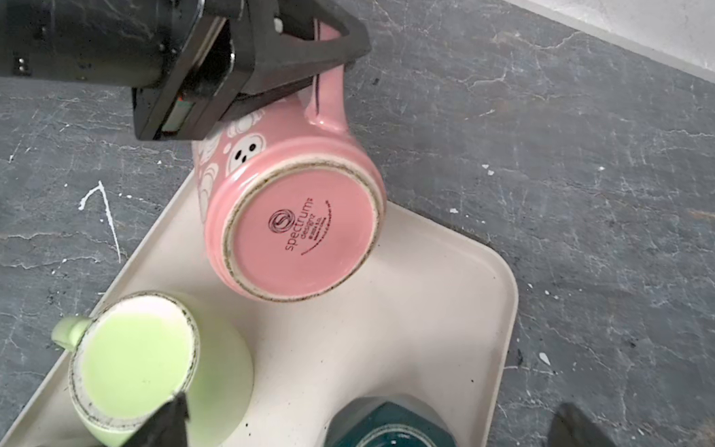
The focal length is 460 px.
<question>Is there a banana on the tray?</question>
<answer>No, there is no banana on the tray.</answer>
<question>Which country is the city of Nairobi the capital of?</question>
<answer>Nairobi is the capital of Kenya.</answer>
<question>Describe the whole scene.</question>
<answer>A black gripper is holding a pink mug by its handle, with the mug's printed base facing the camera. Below it is a pale tray with a light green mug turned upside down and a dark teal item near the bottom edge. The tray sits on a dark grey surface with pale, crack-like veins.</answer>
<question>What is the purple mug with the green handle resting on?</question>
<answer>The mug with the green handle is light green rather than purple, and it is resting on a pale tray.</answer>
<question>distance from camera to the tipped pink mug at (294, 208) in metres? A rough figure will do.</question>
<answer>Estimated at 0.19 m.</answer>
